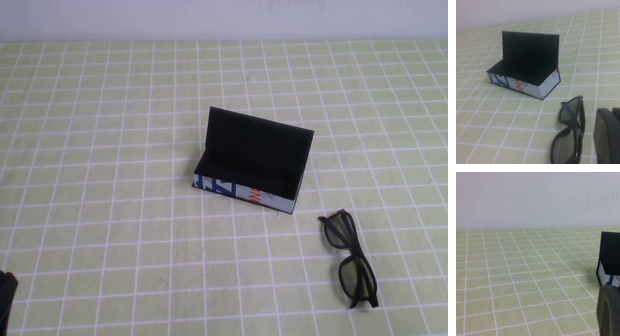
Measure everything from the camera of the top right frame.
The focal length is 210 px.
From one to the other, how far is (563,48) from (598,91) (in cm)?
22.9

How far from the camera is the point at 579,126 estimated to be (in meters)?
0.344

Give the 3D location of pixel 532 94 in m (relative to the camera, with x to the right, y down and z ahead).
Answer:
(-0.012, 0.027, 0.438)

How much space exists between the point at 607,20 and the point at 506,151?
0.538 metres

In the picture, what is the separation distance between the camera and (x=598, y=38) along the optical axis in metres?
0.595

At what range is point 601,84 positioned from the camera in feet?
1.403

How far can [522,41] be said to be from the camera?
18.38 inches

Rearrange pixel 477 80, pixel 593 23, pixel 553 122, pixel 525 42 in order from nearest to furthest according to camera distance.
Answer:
pixel 553 122, pixel 525 42, pixel 477 80, pixel 593 23

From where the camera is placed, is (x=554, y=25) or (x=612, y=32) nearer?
(x=612, y=32)

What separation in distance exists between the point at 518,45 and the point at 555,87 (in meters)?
0.128

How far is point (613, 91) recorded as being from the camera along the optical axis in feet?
1.321

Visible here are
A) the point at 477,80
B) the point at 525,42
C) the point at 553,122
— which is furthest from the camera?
the point at 477,80

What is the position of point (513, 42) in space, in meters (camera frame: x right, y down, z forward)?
(-0.058, -0.092, 0.484)

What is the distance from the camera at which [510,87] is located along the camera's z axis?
1.569 ft

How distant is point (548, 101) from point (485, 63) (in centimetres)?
31.0

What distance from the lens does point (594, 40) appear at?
23.31 inches

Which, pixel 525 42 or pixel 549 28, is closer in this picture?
pixel 525 42

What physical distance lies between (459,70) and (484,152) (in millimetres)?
373

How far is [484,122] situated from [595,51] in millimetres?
330

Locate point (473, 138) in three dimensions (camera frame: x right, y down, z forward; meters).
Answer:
(-0.120, 0.106, 0.384)

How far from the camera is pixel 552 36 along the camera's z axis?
418mm

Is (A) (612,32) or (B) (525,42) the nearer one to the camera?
(B) (525,42)

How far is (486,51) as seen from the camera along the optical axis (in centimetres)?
72.2
